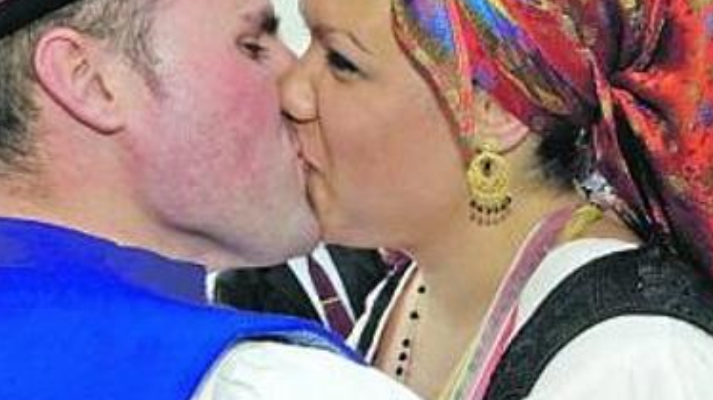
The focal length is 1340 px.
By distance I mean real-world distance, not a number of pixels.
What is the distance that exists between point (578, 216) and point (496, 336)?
0.19 metres

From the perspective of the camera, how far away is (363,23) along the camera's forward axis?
152 centimetres

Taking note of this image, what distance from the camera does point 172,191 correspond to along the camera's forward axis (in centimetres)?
117

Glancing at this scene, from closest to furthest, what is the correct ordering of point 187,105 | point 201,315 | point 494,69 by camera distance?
point 201,315 < point 187,105 < point 494,69

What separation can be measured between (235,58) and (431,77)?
344 mm

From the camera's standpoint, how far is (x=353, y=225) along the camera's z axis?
1.61 m

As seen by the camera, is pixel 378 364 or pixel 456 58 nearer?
pixel 456 58

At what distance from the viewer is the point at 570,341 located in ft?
4.42

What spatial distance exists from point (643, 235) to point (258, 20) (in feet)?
1.79

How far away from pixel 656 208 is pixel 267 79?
0.51 metres

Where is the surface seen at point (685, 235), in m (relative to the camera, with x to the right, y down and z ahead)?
(0.37, 0.04, 1.50)

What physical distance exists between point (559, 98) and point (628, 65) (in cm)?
8

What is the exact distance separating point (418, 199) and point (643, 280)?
310 millimetres

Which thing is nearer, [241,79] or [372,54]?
[241,79]

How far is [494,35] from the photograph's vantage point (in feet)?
4.73

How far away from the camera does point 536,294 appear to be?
1467 mm

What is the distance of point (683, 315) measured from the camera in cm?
134

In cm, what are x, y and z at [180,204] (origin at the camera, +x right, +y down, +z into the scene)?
(-15, 0, 117)

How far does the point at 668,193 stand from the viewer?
1.50 meters

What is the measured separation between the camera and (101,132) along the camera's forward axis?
1.14 m

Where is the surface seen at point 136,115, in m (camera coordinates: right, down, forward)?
(-0.18, -0.07, 1.14)

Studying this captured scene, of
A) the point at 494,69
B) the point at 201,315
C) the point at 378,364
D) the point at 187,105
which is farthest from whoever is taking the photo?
the point at 378,364
